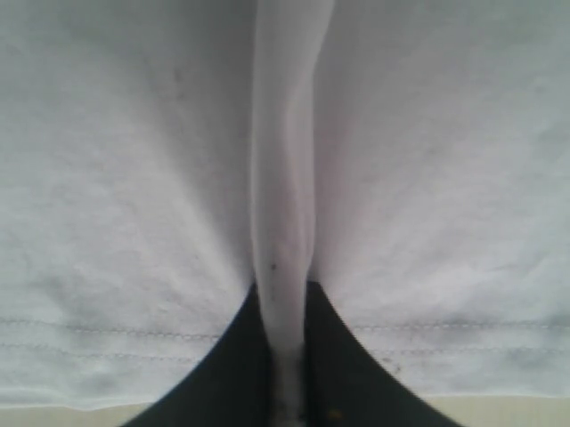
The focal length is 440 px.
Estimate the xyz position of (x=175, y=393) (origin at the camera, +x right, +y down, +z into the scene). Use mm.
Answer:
(-17, 31, 69)

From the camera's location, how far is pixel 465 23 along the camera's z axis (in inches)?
3.95

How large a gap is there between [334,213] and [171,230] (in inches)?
1.81

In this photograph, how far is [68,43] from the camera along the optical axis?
0.104m

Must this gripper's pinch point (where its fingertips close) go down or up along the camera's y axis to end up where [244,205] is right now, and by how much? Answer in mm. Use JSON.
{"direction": "up", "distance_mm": 30}

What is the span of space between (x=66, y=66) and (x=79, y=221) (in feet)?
0.138

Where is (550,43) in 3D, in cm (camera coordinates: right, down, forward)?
(6.2, -3.6, 10.3)

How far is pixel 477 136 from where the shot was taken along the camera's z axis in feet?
0.367

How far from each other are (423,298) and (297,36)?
80 millimetres

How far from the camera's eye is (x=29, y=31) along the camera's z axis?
102mm

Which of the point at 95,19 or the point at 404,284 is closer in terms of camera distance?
the point at 95,19

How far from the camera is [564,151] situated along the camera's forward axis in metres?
0.112

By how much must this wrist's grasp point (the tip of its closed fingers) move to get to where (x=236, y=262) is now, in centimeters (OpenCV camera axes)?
(-1.3, -1.3, 0.5)

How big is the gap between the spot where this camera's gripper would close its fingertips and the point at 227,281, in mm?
19

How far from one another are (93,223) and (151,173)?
2.3cm

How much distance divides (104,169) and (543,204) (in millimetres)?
116

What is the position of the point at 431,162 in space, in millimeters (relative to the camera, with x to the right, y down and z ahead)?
(38, -9, 114)

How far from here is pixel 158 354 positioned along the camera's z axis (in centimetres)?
14.3

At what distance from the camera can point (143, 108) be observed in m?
0.112

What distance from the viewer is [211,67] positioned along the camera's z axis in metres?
0.108

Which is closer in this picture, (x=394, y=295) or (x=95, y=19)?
(x=95, y=19)

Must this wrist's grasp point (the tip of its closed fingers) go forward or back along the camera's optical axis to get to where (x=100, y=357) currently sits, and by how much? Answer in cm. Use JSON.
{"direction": "forward", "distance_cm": 2.6}

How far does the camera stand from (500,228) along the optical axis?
0.119 m

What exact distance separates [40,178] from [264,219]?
2.39 inches
